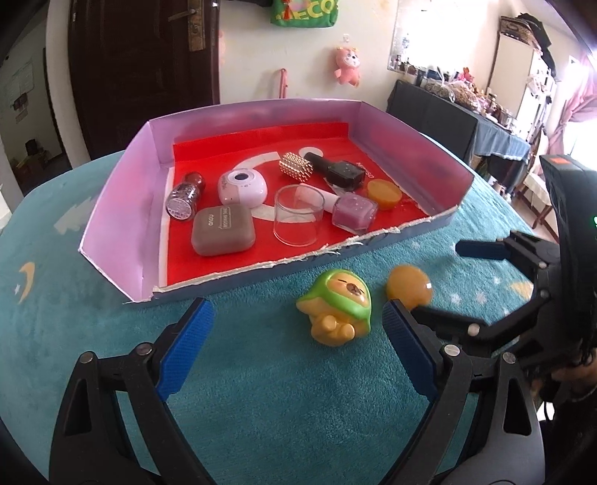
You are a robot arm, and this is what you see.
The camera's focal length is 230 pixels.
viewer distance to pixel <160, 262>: 15.7 cm
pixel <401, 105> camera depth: 115.6 cm
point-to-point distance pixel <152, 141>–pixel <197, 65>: 66.0 cm
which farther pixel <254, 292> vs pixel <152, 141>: pixel <152, 141>
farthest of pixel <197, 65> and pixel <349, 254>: pixel <197, 65>
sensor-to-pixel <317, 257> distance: 13.7 cm
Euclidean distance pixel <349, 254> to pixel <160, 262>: 14.4 cm
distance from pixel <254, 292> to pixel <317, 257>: 5.0 cm
